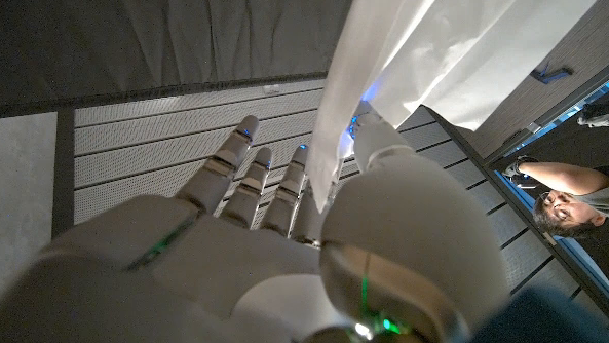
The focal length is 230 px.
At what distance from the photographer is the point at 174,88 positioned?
2.115 feet

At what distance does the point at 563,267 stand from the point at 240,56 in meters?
2.394

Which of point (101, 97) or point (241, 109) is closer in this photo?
point (101, 97)

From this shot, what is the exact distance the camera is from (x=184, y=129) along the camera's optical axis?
1.491 m

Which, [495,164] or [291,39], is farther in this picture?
[495,164]

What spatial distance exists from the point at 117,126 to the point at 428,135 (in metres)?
2.268

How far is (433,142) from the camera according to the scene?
1.922m

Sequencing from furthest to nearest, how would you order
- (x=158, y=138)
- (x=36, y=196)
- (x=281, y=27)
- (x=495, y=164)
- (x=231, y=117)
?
1. (x=495, y=164)
2. (x=231, y=117)
3. (x=158, y=138)
4. (x=36, y=196)
5. (x=281, y=27)

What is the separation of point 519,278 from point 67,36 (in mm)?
2346

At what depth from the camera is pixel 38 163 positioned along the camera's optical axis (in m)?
1.096

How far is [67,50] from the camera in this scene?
0.487 m

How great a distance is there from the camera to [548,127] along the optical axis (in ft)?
4.775

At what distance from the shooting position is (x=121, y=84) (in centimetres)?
58.1

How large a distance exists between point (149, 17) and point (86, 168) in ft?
3.782

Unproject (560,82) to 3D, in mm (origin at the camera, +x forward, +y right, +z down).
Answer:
(1365, 1509, -483)

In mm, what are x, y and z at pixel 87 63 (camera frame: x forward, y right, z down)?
(517, -484, -223)

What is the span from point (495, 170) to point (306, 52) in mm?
1854

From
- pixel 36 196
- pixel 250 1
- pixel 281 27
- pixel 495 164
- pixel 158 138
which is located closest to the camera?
pixel 250 1

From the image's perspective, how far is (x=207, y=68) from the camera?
640 millimetres

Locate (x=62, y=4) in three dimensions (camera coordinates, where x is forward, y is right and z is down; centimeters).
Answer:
(43.3, -45.1, -28.6)

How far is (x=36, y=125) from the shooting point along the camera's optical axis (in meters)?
1.163

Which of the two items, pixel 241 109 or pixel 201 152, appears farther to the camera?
pixel 241 109

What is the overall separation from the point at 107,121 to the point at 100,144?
176 mm
